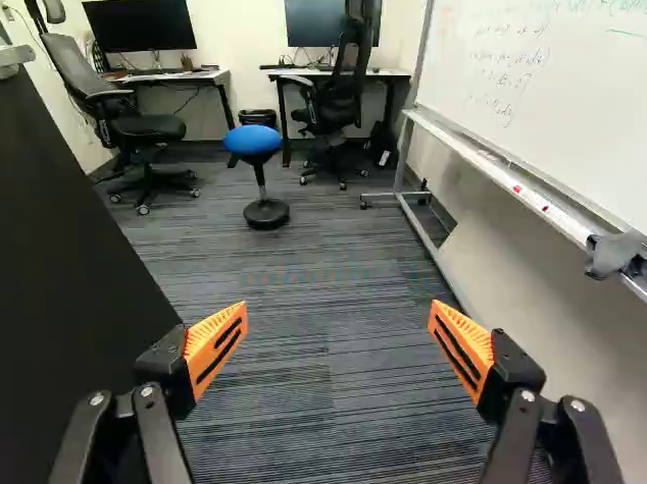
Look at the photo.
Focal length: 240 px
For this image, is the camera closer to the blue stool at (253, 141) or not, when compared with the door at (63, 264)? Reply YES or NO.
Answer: NO.
